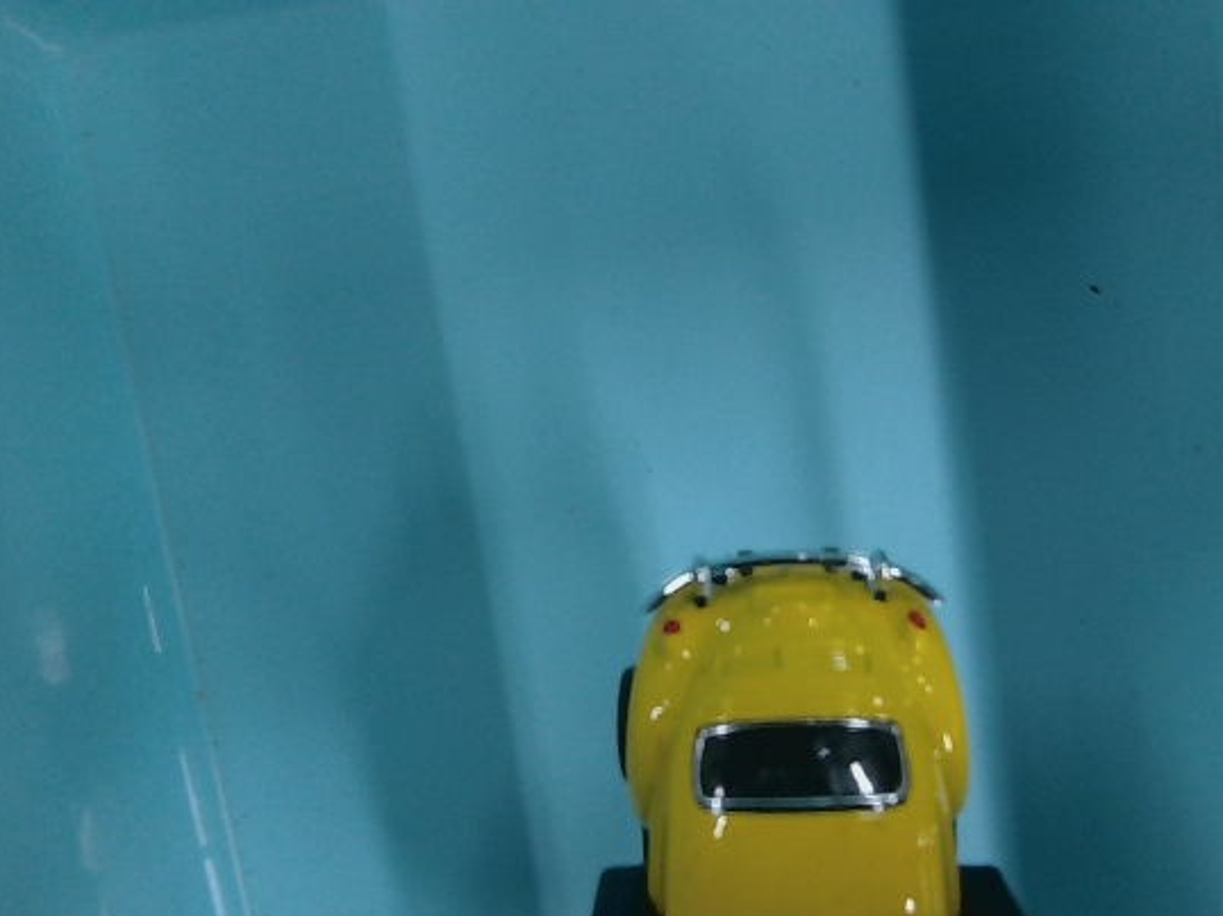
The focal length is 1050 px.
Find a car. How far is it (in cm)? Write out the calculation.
Position in the image: (794, 733)
Opposite edges: (639, 820), (955, 820)
Size in pixels = 955 − 639 = 316 px
Actual size ≈ 4.1 cm
Distance = focal length × actual size ÷ size in pixels = 1050 × 4.1 ÷ 316 = 13.6 cm
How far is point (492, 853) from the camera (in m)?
0.217
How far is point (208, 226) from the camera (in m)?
0.202
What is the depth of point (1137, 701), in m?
0.213
